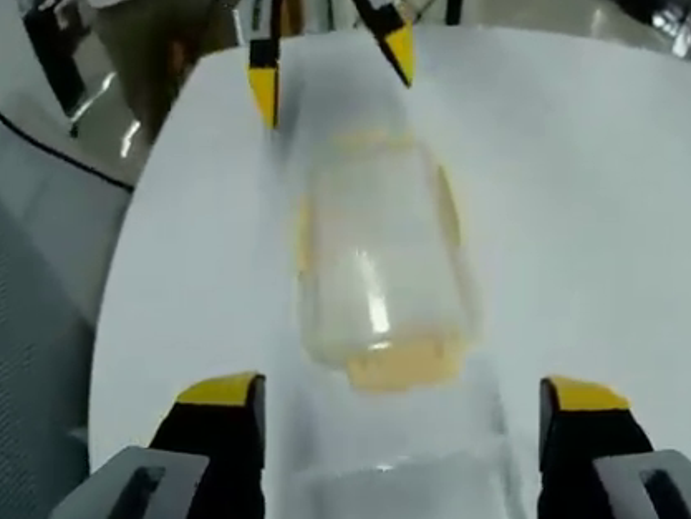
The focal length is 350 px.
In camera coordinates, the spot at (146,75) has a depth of 71.0 cm.
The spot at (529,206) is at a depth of 23.9 cm.
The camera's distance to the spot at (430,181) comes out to 26.0 cm.
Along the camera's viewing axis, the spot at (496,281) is 21.2 cm out.
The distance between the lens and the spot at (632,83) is 32.7 cm.
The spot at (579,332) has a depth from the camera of 18.5 cm.
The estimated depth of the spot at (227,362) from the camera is 20.6 cm.
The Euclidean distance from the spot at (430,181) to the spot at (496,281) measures 9.5 cm.
